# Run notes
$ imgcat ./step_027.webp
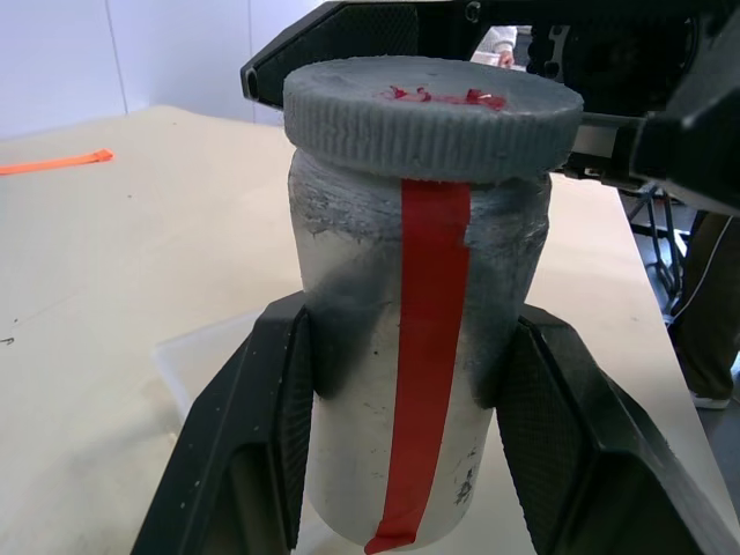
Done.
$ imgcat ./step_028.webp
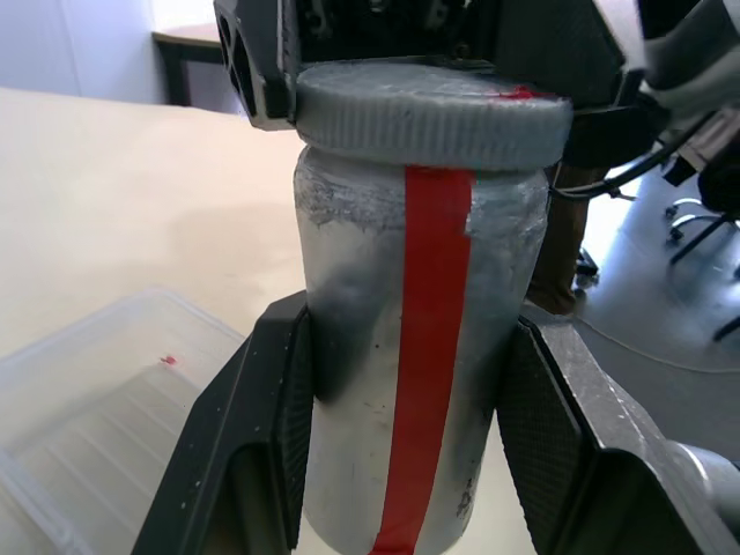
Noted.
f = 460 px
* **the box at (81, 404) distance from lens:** 214 mm
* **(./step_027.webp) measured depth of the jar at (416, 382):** 75 mm
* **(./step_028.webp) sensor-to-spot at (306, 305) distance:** 86 mm
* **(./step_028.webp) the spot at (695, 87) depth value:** 239 mm
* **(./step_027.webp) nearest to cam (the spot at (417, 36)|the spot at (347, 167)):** The spot at (347, 167)
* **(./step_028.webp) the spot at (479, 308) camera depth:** 70 mm
